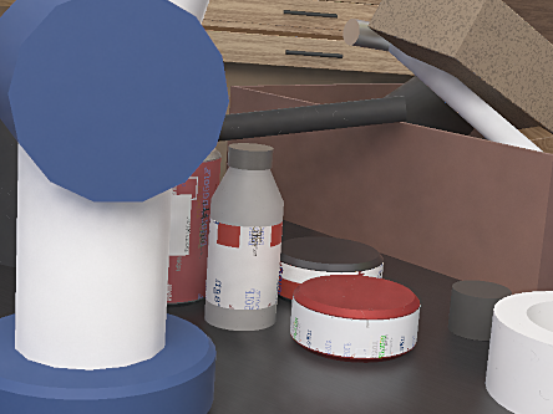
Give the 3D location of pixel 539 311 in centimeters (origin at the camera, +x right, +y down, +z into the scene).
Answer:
(16.7, 6.7, 63.4)

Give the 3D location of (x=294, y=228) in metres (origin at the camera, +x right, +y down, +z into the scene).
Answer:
(0.017, 0.020, 0.978)

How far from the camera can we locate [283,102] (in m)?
0.991

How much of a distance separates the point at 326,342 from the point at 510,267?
0.723ft

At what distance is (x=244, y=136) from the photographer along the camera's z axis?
0.857m

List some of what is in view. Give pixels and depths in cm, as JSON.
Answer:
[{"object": "bottle", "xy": [244, 243], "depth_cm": 67.9}, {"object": "can", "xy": [354, 318], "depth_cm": 63.7}]

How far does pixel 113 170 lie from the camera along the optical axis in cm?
48.8

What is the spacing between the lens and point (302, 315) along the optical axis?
65.8 centimetres

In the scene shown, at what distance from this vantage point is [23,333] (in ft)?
1.763

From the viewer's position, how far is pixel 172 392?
0.520 meters

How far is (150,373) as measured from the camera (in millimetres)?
524

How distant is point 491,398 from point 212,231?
0.710 feet

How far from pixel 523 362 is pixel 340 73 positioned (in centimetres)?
201.8

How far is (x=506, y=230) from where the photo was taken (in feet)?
2.619
